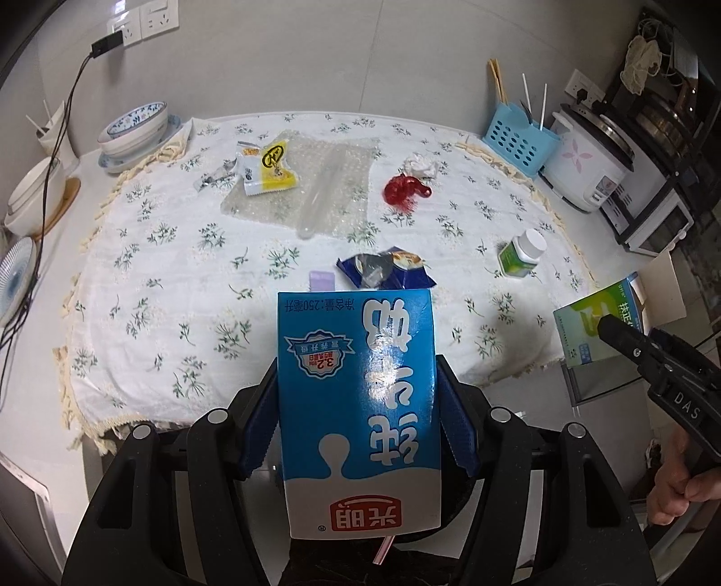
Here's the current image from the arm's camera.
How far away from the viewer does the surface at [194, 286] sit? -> 26 cm
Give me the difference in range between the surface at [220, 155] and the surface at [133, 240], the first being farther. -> 10 cm
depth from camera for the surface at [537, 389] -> 116 cm
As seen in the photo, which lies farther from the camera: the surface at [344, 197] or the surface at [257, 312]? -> the surface at [344, 197]
